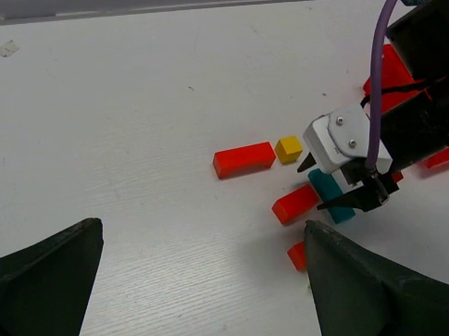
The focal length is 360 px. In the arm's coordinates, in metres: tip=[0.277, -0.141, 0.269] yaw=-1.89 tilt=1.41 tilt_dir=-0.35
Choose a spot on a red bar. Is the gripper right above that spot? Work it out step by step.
Red bar: at (296, 253)
Where the gripper would land: (166, 327)
Offset right in the picture ≈ 0.140 m
Offset up in the picture ≈ 0.081 m
Picture right, in the arm's axes = (cos(yaw), sin(yaw)) = (cos(-1.89), sin(-1.89)) = (-0.314, -0.949)
Picture up, in the arm's axes = (-sin(yaw), cos(yaw)) = (0.949, -0.314)
Move = offset right × picture right + offset up × picture up = 0.140 × (-0.314, -0.949) + 0.081 × (0.949, -0.314) = (0.033, -0.158) m
New position = tip + move = (0.277, -0.141) + (0.033, -0.158) = (0.310, -0.299) m
Distance to move = √(0.033² + (-0.158)²) = 0.161 m
Lined up (within 0.02 m)? 0.161 ≥ 0.02, so no
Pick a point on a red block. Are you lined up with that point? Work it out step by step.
Red block: at (246, 159)
Where the gripper would land: (166, 327)
Offset right in the picture ≈ 0.085 m
Offset up in the picture ≈ 0.196 m
Picture right, in the arm's axes = (cos(yaw), sin(yaw)) = (cos(-1.89), sin(-1.89)) = (-0.314, -0.949)
Picture up, in the arm's axes = (-sin(yaw), cos(yaw)) = (0.949, -0.314)
Move = offset right × picture right + offset up × picture up = 0.085 × (-0.314, -0.949) + 0.196 × (0.949, -0.314) = (0.159, -0.142) m
New position = tip + move = (0.277, -0.141) + (0.159, -0.142) = (0.436, -0.283) m
Distance to move = √(0.159² + (-0.142)²) = 0.213 m
Lined up (within 0.02 m)? 0.213 ≥ 0.02, so no
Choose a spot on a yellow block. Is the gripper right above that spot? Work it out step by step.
Yellow block: at (288, 148)
Where the gripper would land: (166, 327)
Offset right in the picture ≈ 0.140 m
Offset up in the picture ≈ 0.219 m
Picture right, in the arm's axes = (cos(yaw), sin(yaw)) = (cos(-1.89), sin(-1.89)) = (-0.314, -0.949)
Picture up, in the arm's axes = (-sin(yaw), cos(yaw)) = (0.949, -0.314)
Move = offset right × picture right + offset up × picture up = 0.140 × (-0.314, -0.949) + 0.219 × (0.949, -0.314) = (0.164, -0.202) m
New position = tip + move = (0.277, -0.141) + (0.164, -0.202) = (0.441, -0.343) m
Distance to move = √(0.164² + (-0.202)²) = 0.260 m
Lined up (within 0.02 m)? 0.260 ≥ 0.02, so no
